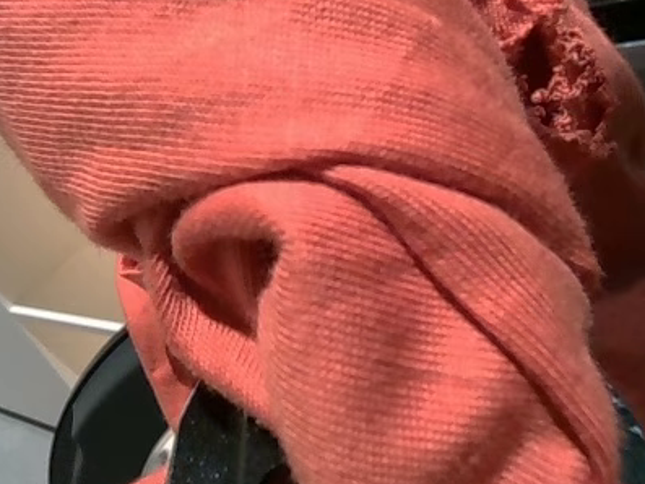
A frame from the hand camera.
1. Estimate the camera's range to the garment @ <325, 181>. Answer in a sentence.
The depth at the garment @ <325, 181> is 6.3 cm.
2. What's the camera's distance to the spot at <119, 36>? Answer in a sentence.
The z-distance from the camera to the spot at <119, 36> is 6.5 cm.
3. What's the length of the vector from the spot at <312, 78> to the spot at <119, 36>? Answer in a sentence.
The vector from the spot at <312, 78> to the spot at <119, 36> has a length of 2.1 cm.
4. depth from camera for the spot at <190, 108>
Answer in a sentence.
The spot at <190, 108> is at a depth of 6.4 cm.
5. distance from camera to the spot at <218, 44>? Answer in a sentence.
The distance between the lens and the spot at <218, 44> is 6.4 cm.
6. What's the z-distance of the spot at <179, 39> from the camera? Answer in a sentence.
The image puts the spot at <179, 39> at a depth of 6.4 cm.
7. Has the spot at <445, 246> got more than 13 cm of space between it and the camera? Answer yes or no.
No.
